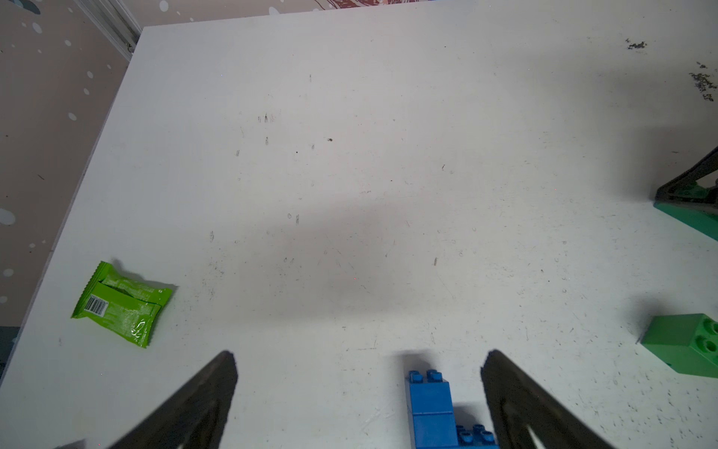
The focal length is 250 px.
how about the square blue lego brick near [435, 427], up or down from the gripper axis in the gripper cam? down
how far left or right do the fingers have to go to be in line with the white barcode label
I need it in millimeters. left 258 millimetres
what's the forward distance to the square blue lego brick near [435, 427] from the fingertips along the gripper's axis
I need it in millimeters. about 40 millimetres
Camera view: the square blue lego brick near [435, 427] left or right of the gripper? right
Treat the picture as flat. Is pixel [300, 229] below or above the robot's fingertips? above
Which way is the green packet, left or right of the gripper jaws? left
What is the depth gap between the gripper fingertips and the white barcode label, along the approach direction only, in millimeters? about 124 millimetres
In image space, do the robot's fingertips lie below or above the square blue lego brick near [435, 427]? above
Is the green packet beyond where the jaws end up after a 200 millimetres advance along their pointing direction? no
